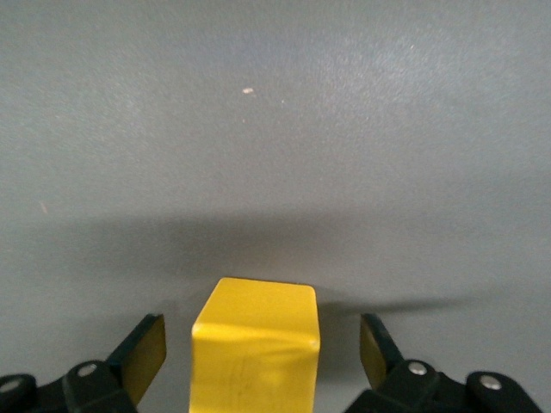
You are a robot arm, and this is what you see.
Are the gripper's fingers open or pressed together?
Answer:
Open
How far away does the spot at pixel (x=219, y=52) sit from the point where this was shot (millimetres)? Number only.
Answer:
156
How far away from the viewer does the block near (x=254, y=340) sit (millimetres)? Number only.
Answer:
122
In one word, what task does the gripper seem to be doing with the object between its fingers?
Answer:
Grasping
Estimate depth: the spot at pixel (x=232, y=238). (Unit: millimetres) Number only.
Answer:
169
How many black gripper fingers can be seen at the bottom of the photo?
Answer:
Two
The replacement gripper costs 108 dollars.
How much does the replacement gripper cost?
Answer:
The replacement gripper costs 108 dollars.
